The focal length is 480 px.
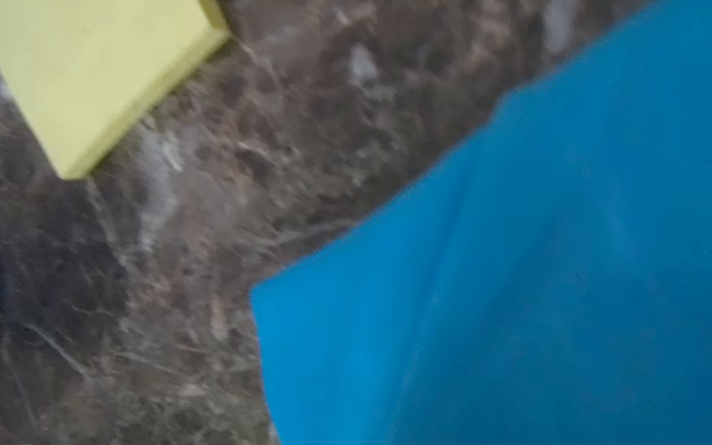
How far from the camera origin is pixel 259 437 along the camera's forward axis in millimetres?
153

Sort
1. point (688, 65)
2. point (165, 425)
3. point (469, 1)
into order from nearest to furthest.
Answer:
point (688, 65), point (469, 1), point (165, 425)

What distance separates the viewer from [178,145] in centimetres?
15.5

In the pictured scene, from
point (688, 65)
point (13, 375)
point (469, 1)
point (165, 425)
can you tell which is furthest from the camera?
point (13, 375)

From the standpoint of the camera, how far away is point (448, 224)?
0.354 feet

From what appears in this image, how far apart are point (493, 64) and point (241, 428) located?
0.408 feet

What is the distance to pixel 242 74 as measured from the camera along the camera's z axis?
0.455ft

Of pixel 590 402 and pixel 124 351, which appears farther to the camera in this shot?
pixel 124 351

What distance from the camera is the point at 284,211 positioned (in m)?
0.137

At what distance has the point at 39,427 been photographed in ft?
0.713

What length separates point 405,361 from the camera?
0.116 meters

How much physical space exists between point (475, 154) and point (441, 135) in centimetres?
1.0

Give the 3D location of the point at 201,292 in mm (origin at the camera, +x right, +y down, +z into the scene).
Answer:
(-44, 20, 158)

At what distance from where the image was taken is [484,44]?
0.335 feet

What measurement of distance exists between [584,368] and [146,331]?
0.140 m

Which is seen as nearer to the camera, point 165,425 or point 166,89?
point 166,89

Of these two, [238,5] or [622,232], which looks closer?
[622,232]

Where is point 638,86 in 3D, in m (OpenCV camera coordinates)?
(0.054, -0.024, 0.084)

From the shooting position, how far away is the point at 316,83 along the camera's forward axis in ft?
0.415

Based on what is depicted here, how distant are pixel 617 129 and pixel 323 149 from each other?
7.1cm

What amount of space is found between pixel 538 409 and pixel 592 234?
0.125 ft

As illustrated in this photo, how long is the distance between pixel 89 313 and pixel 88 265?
16 mm

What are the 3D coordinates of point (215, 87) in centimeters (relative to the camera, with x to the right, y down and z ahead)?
(-3.6, -3.4, 14.4)
